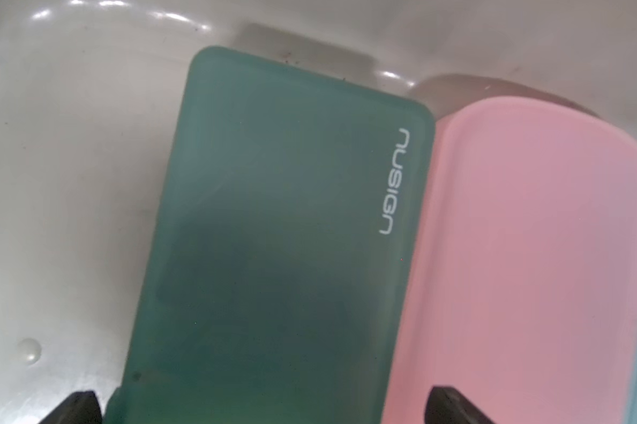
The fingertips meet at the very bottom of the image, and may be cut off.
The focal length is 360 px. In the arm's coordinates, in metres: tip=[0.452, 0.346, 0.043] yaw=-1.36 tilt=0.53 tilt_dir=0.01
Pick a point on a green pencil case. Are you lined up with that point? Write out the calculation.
Green pencil case: at (270, 254)
Spot straight below the gripper: (272, 414)
Gap right in the image ≈ -0.002 m
Gap up in the image ≈ 0.039 m
Image right, in the arm's axes = (cos(yaw), sin(yaw)) = (cos(-1.36), sin(-1.36)) = (0.209, -0.978)
Image up, in the arm's axes = (-sin(yaw), cos(yaw)) = (0.978, 0.209)
Move = gap right * image right + gap up * image up = -0.002 * (0.209, -0.978) + 0.039 * (0.978, 0.209) = (0.038, 0.010) m
Target = tip + move = (0.452, 0.346) + (0.038, 0.010) = (0.490, 0.356) m
Distance to move = sqrt(0.038^2 + 0.010^2) = 0.039 m
Lined up (within 0.02 m)? 0.039 >= 0.02, so no
